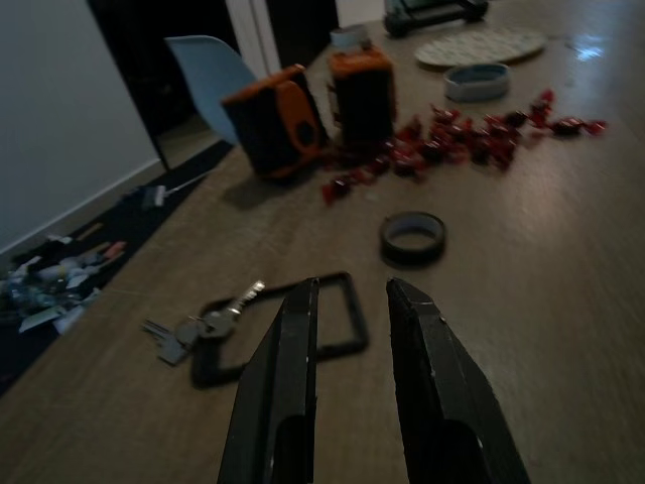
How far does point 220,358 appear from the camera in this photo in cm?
24.9

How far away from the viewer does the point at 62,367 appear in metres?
0.272

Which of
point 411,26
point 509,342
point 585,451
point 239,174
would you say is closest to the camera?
point 585,451

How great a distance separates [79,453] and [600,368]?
0.887 ft

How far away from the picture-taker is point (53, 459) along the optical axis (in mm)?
219

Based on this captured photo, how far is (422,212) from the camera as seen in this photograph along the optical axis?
1.004ft

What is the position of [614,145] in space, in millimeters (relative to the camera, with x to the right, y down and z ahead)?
(247, -83, 346)

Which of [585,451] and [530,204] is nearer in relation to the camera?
[585,451]

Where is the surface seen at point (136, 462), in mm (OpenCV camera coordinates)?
(-97, 113, 208)

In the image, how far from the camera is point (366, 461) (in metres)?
0.184

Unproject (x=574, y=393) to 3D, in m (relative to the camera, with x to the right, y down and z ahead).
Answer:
(0.115, 0.070, 0.187)

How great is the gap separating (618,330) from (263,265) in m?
0.225

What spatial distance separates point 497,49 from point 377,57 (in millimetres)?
311

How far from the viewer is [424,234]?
0.297 metres

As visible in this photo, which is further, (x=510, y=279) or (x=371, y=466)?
(x=510, y=279)

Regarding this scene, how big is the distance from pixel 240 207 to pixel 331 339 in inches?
7.61

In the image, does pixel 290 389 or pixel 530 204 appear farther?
pixel 530 204

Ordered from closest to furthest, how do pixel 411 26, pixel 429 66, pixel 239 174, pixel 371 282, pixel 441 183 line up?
pixel 371 282
pixel 441 183
pixel 239 174
pixel 429 66
pixel 411 26

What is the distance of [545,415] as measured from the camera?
0.596 feet

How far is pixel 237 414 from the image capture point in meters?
0.069

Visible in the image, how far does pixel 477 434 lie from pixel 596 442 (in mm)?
148

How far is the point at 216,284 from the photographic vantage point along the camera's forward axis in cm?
30.7

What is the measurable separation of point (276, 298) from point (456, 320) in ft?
0.389
